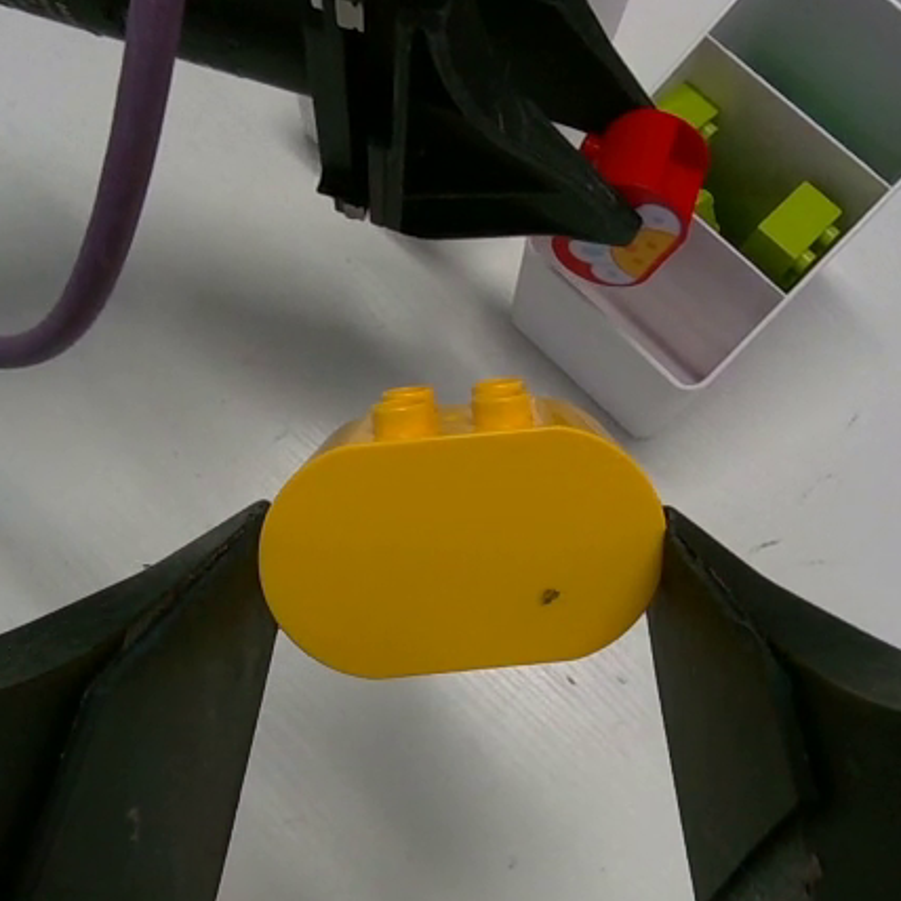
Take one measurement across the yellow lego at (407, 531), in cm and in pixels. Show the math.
Real span ≈ 6.2 cm
Endpoints: (259, 547), (659, 506)
Apparent span = sqrt((659 - 259)^2 + (547 - 506)^2) = 402 px
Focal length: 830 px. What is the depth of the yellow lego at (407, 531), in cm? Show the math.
Depth = focal length * real span / apparent span = 830 * 6.2 / 402 = 12.8 cm
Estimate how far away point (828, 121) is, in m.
0.356
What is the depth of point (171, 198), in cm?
39.6
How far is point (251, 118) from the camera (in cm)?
41.5
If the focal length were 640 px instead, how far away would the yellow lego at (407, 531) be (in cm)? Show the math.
Depth = focal length * real span / apparent span = 640 * 6.2 / 402 = 9.9 cm
